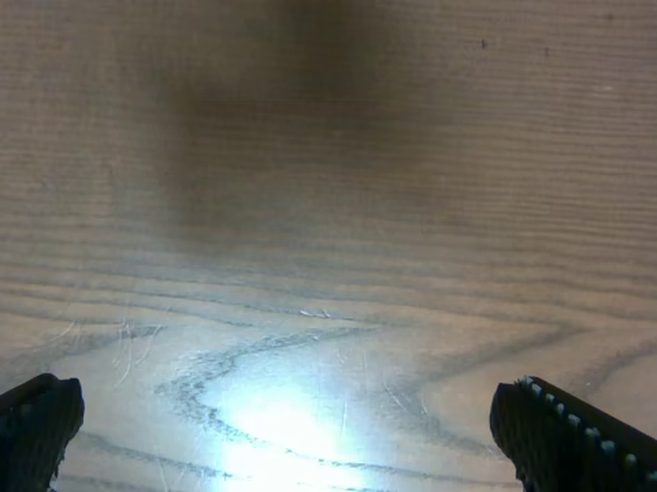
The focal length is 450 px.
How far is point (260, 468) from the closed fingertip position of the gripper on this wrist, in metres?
0.164

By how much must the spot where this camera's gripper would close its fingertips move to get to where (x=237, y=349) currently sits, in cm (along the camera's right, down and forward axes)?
(-3.8, 2.0, 13.2)

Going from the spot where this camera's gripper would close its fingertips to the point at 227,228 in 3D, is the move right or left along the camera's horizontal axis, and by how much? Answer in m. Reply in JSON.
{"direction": "left", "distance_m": 0.042}

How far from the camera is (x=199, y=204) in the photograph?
219 mm

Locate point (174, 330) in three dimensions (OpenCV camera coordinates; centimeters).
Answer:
(-7.9, 4.3, 22.1)

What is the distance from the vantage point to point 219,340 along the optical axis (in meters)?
0.225

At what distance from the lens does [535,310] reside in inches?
9.81

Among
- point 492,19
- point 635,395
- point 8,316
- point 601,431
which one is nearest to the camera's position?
point 601,431

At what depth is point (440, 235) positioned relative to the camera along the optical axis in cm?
23.9

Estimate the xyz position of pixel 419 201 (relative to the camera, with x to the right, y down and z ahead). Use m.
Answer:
(0.047, -0.023, 0.236)

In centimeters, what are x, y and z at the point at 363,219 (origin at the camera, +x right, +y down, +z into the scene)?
(1.7, -1.4, 23.2)

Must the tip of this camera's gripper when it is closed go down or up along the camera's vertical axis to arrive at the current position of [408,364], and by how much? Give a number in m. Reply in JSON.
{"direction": "down", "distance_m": 0.029}

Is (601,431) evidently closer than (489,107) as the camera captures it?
Yes

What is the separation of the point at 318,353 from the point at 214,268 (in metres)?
0.070

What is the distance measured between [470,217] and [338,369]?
106mm

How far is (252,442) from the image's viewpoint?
0.231 meters

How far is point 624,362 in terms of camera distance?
25.9cm

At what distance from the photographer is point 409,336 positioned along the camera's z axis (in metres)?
0.240

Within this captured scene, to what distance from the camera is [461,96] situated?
236 millimetres

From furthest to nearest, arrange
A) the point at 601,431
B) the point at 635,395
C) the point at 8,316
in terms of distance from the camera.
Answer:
1. the point at 635,395
2. the point at 8,316
3. the point at 601,431

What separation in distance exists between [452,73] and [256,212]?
0.124 m

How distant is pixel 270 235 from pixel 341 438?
0.376 feet

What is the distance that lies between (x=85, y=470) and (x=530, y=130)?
0.963ft

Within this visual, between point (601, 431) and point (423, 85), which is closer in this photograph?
point (601, 431)

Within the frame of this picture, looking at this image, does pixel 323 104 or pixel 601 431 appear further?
pixel 323 104

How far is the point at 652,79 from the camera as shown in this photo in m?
0.251

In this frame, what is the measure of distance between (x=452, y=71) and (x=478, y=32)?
0.025 meters
